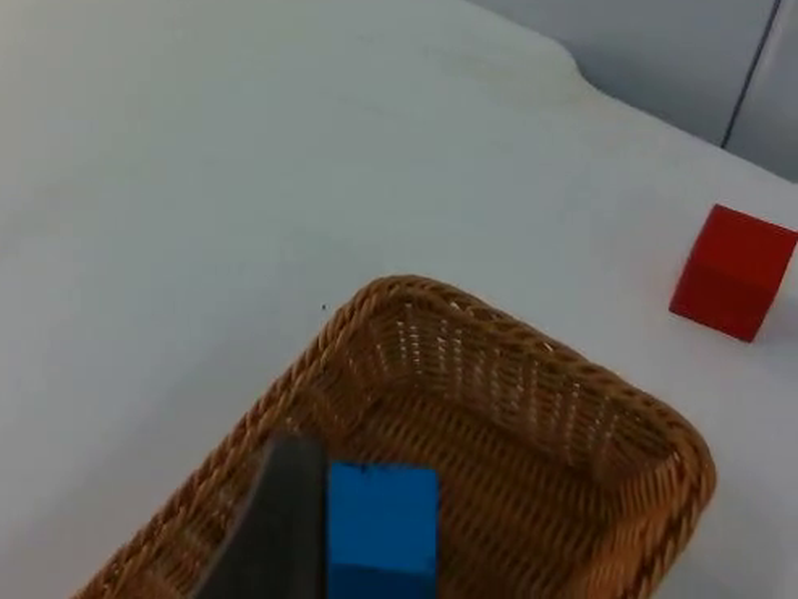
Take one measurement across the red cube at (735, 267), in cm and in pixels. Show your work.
Actual size ≈ 6.7 cm
Edge pixels: (711, 327), (756, 217)
Size in pixels = sqrt((756 - 711)^2 + (327 - 217)^2) = 119 px
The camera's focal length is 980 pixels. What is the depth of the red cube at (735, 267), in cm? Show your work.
Depth = focal length * actual size / size in pixels = 980 * 6.7 / 119 = 55.2 cm
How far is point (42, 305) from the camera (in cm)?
61.8
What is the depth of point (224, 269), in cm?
62.9
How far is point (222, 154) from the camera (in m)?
0.700
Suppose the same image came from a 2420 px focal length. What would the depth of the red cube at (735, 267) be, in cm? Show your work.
Depth = focal length * actual size / size in pixels = 2420 * 6.7 / 119 = 136.3 cm
